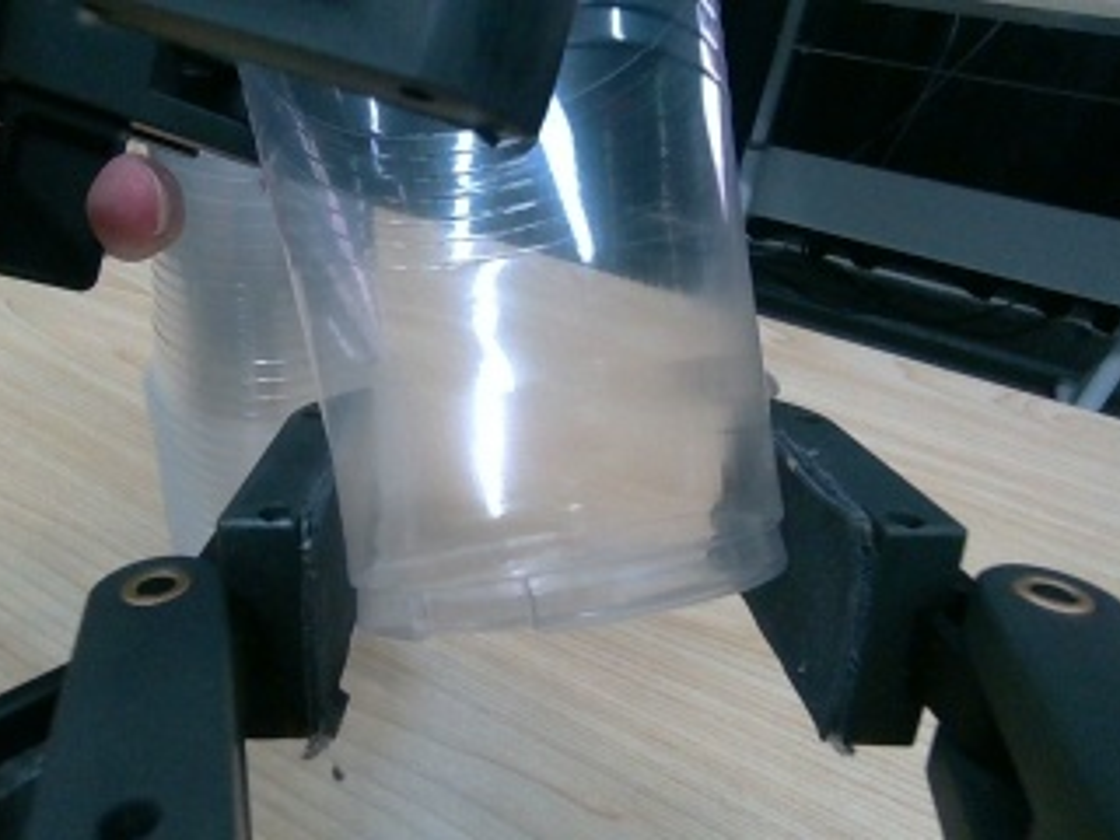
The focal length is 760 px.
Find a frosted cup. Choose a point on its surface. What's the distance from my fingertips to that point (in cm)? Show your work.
Where the fingertips would meet: pixel (535, 463), depth ≈ 11.2 cm
Frosted cup: pixel (523, 295), depth ≈ 7.7 cm
Ahead = object depth - fingertip depth = 7.7 - 11.2 = -3.5 cm
Right of the fingertips ≈ -0.4 cm
Down from the fingertips ≈ -1.9 cm
Total distance = √(ahead² + right² + down²) = √((-3.5)² + (-0.4)² + (-1.9)²) = 4.0 cm
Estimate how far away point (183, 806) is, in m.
0.046
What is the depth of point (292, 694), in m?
0.075
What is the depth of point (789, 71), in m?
1.493
